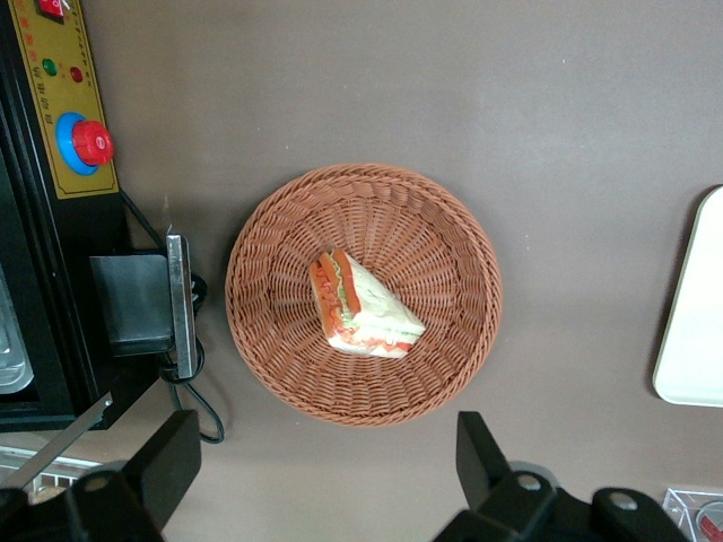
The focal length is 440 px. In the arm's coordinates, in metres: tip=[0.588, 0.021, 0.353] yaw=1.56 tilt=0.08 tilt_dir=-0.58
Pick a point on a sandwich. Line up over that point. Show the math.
Sandwich: at (362, 304)
Where the gripper would land: (364, 255)
Offset right in the image ≈ 0.001 m
Offset up in the image ≈ -0.027 m
Image right, in the arm's axes = (cos(yaw), sin(yaw)) = (cos(1.56), sin(1.56)) = (0.011, 1.000)
Image up, in the arm's axes = (-sin(yaw), cos(yaw)) = (-1.000, 0.011)
Move = offset right · image right + offset up · image up = 0.001 · (0.011, 1.000) + (-0.027) · (-1.000, 0.011) = (0.027, 0.001) m
New position = tip + move = (0.588, 0.021) + (0.027, 0.001) = (0.615, 0.022) m
Distance to move = √(0.027² + 0.001²) = 0.027 m
Lined up before moving (within 0.02 m)? 0.027 ≥ 0.02, so no
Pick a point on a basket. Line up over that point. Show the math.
Basket: at (284, 226)
Where the gripper would land: (364, 255)
Offset right in the image ≈ -0.088 m
Offset up in the image ≈ 0.033 m
Image right, in the arm's axes = (cos(yaw), sin(yaw)) = (cos(1.56), sin(1.56)) = (0.011, 1.000)
Image up, in the arm's axes = (-sin(yaw), cos(yaw)) = (-1.000, 0.011)
Move = offset right · image right + offset up · image up = -0.088 · (0.011, 1.000) + 0.033 · (-1.000, 0.011) = (-0.034, -0.088) m
New position = tip + move = (0.588, 0.021) + (-0.034, -0.088) = (0.554, -0.067) m
Distance to move = √((-0.034)² + (-0.088)²) = 0.094 m
Lined up before moving (within 0.02 m)? 0.094 ≥ 0.02, so no
